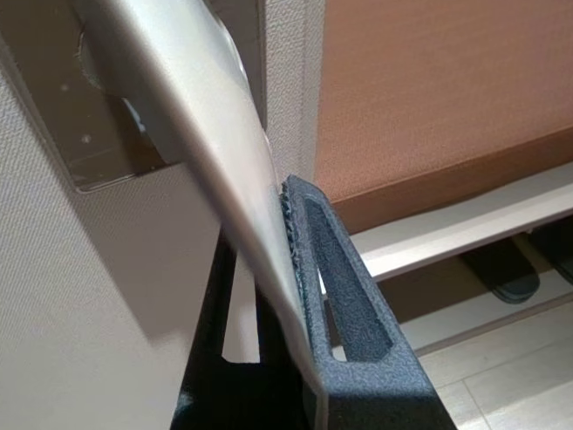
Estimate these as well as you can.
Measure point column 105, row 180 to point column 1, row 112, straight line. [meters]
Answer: 0.042 m
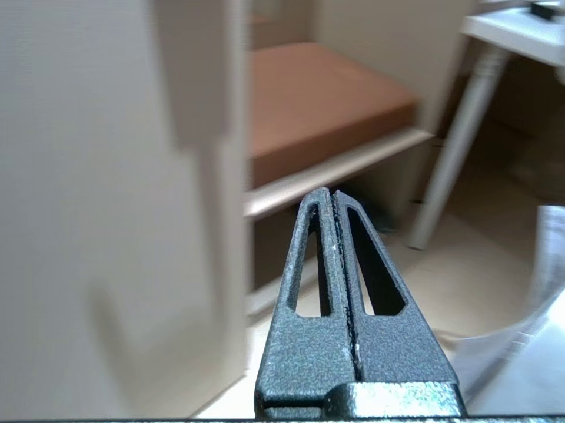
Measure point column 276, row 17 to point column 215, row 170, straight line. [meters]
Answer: 0.810 m
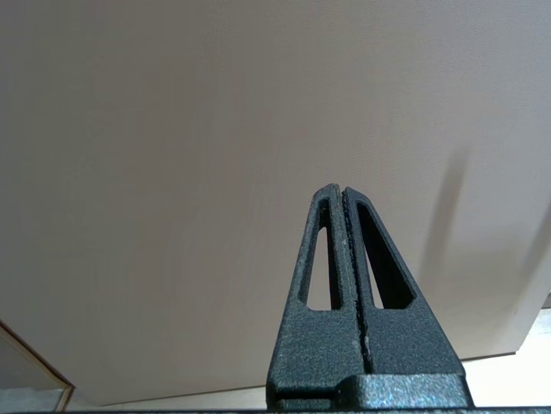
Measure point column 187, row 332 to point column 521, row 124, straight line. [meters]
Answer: 0.634 m
